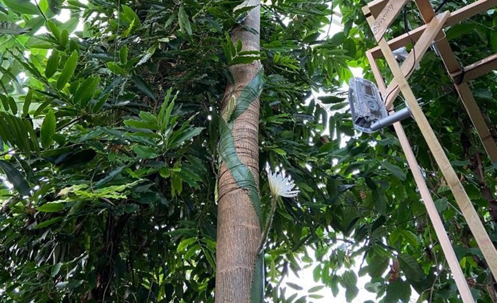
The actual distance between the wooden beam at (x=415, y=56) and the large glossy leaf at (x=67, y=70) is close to 1.17 m.
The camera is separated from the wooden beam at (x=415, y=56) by 2.37 m.
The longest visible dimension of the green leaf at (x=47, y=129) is 0.12 m.
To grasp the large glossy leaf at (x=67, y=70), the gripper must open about 0.04 m.
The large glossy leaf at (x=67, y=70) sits 2.22 m from the camera.
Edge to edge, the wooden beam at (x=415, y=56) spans 0.04 m.
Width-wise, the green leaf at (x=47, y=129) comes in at 0.04 m.
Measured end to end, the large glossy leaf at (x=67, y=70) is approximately 0.13 m.
